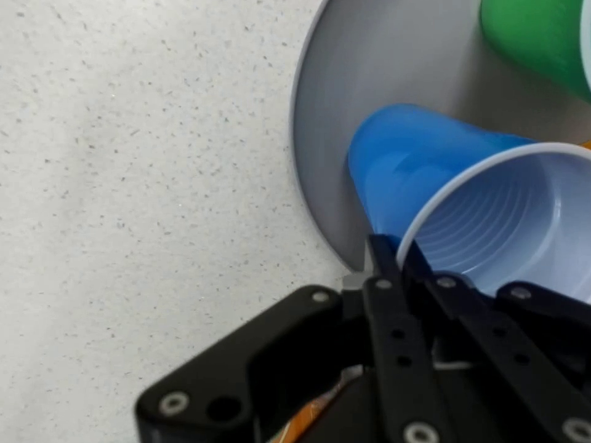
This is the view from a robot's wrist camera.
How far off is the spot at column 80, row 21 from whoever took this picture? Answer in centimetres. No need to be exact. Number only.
24
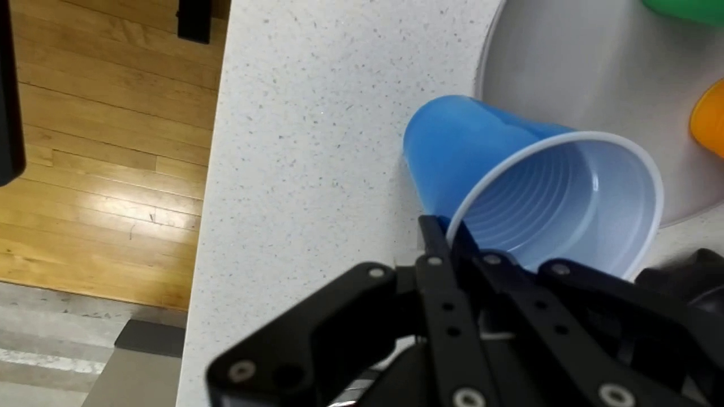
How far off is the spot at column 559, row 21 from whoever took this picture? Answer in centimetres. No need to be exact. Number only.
27
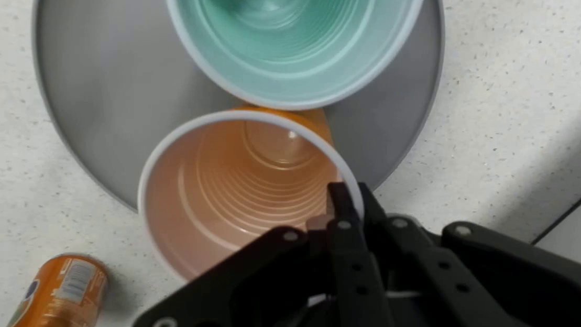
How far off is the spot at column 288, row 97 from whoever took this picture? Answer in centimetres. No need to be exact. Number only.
16
